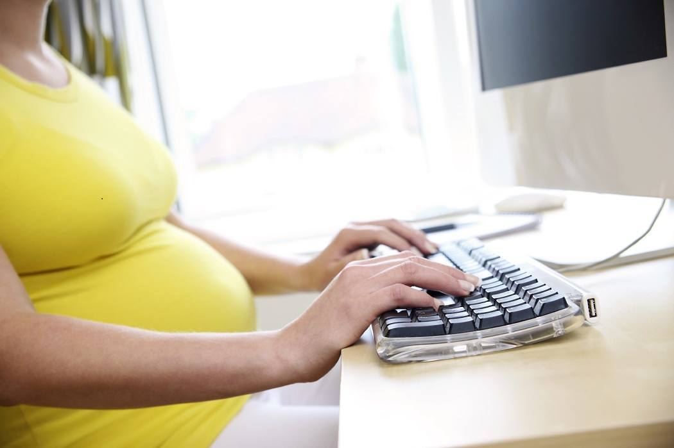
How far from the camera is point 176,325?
807mm

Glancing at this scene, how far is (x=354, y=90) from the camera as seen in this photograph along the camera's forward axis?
1851 millimetres

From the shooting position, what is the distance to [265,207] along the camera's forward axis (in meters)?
1.94

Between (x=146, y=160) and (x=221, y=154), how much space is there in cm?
92

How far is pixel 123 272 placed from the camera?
809mm

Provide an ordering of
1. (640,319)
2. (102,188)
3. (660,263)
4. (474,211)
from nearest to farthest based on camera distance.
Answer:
(640,319), (660,263), (102,188), (474,211)

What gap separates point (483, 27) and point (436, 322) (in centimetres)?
66

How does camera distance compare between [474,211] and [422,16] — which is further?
[422,16]

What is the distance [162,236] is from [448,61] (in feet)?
3.80

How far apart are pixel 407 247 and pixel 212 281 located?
29cm

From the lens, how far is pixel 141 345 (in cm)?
57

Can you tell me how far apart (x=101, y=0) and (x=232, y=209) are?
2.33 feet

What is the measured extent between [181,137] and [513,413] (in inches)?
67.4

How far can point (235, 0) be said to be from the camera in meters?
1.82

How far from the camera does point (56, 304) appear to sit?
2.42ft

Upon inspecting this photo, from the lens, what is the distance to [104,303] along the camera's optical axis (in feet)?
2.51

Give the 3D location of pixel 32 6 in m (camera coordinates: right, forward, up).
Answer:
(-0.48, 0.94, 0.34)

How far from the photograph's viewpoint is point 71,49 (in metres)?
1.62

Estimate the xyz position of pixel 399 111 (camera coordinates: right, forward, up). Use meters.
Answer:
(0.19, 1.85, 0.35)

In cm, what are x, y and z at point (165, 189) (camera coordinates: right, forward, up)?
(-30, 103, 6)

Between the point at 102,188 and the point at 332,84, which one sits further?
the point at 332,84

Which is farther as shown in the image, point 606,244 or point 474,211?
point 474,211

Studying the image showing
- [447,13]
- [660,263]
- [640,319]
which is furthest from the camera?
[447,13]
